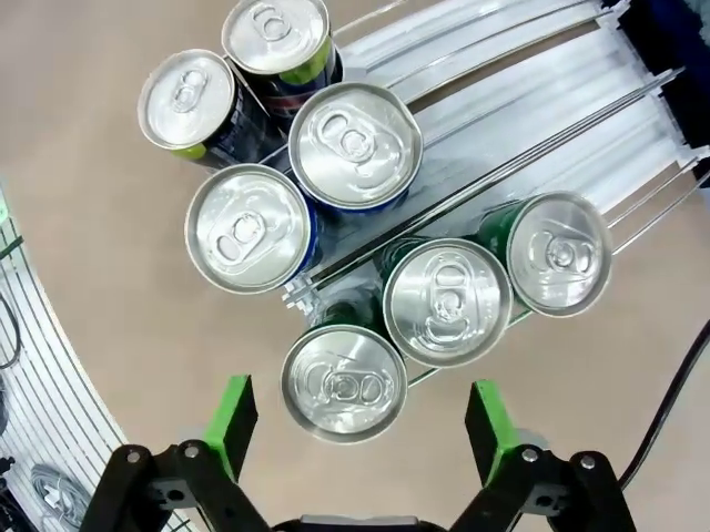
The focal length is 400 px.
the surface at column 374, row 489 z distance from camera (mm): 308
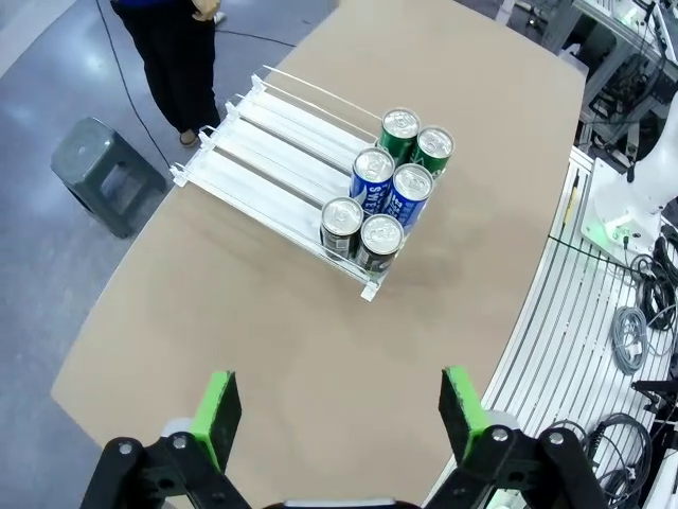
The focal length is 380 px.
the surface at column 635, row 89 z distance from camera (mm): 1740
